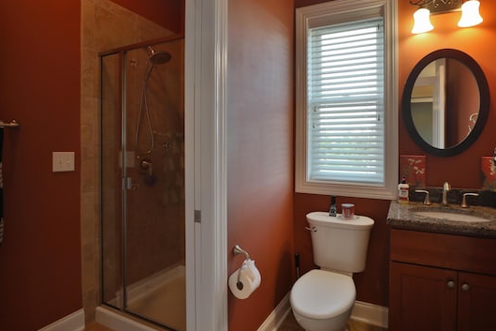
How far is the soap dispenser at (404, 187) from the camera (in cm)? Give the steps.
Opposite edges: (403, 175), (403, 202)
True size ≈ 19.0 cm
Apparent size = 202 - 175 = 27 px
Focal length ≈ 270 px
Distance from the camera = focal length * true size / apparent size = 270 * 19.0 / 27 = 190.0 cm
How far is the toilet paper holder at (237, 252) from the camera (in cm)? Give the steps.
Opposite edges: (235, 244), (241, 289)
True size ≈ 24.2 cm
Apparent size = sqrt((241 - 235)^2 + (289 - 244)^2) = 45 px
Distance from the camera = focal length * true size / apparent size = 270 * 24.2 / 45 = 145.2 cm
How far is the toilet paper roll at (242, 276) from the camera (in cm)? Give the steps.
Opposite edges: (256, 267), (232, 293)
True size ≈ 18.9 cm
Apparent size = sqrt((256 - 232)^2 + (293 - 267)^2) = 35 px
Distance from the camera = focal length * true size / apparent size = 270 * 18.9 / 35 = 145.8 cm
